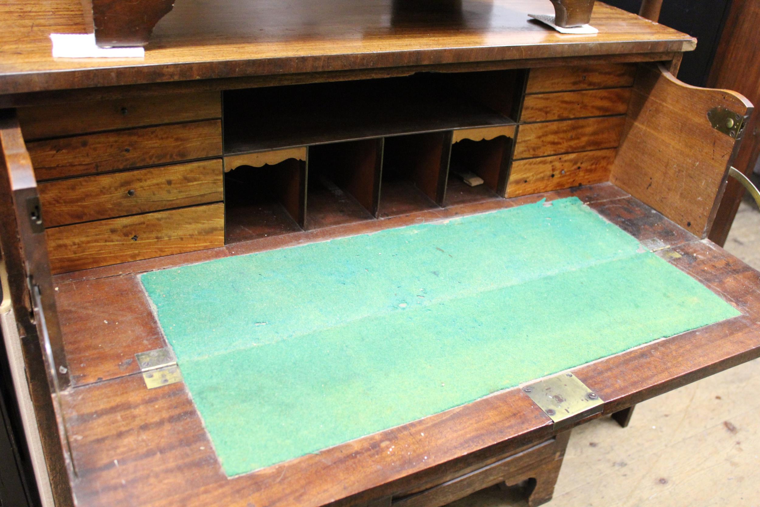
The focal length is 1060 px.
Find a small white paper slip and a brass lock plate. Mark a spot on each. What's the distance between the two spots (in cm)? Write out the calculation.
Small white paper slip: at (88, 47), depth ≈ 103.8 cm
Brass lock plate: at (564, 399), depth ≈ 102.0 cm
Offset in the image plane ≈ 57.5 cm
Depth offset = 103.8 − 102.0 = 1.8 cm
Total distance = √(offset in the image plane² + depth offset²) = √(57.5² + 1.8²) = 57.5 cm
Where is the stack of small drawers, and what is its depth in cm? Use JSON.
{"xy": [128, 177], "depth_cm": 111.5}
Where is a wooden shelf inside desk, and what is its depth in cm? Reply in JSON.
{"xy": [347, 113], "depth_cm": 128.0}
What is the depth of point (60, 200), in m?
1.09
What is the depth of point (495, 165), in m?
1.38
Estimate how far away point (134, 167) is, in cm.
111.3
